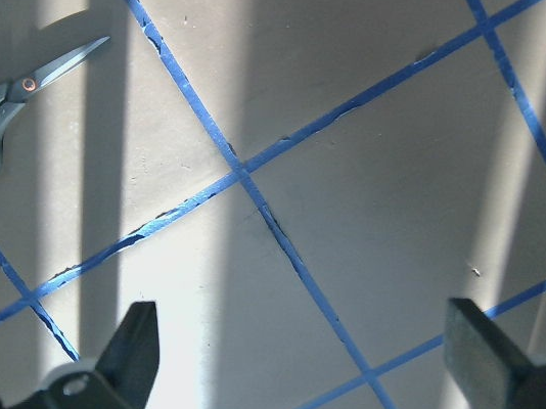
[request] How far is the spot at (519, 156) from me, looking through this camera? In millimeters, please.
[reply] Looks like 417 millimeters.
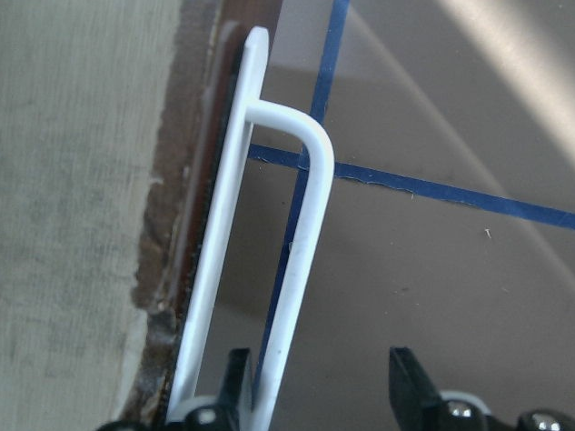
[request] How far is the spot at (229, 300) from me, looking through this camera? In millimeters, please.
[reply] Looks like 297 millimeters.
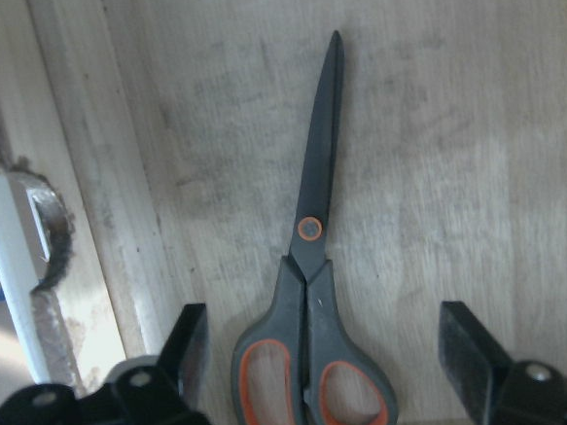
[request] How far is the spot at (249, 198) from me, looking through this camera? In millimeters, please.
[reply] Looks like 200 millimeters.
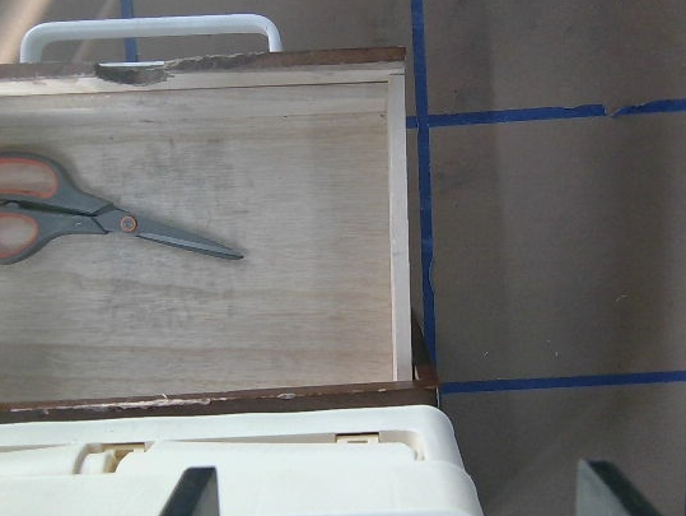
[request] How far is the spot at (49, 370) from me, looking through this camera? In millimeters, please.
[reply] Looks like 404 millimeters.
